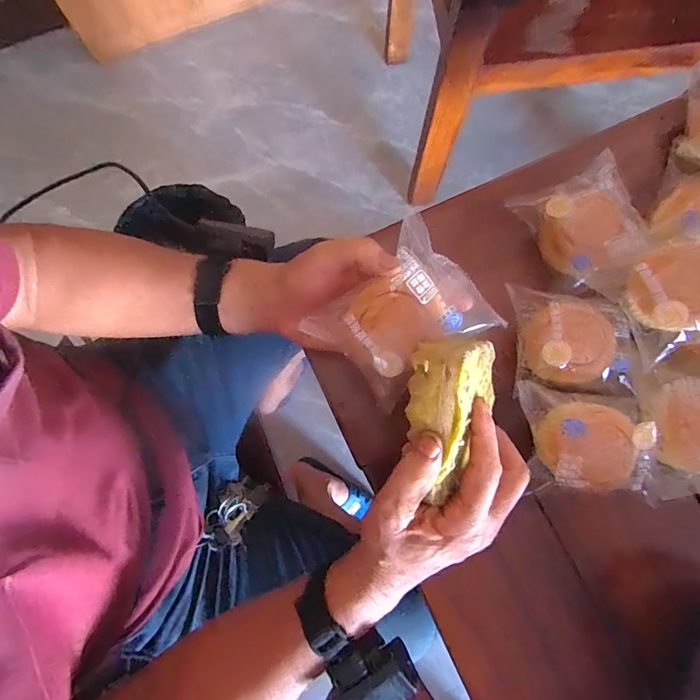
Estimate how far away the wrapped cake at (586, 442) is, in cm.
32.9
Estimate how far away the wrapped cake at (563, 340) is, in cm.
34.6
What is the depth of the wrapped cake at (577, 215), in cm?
36.2
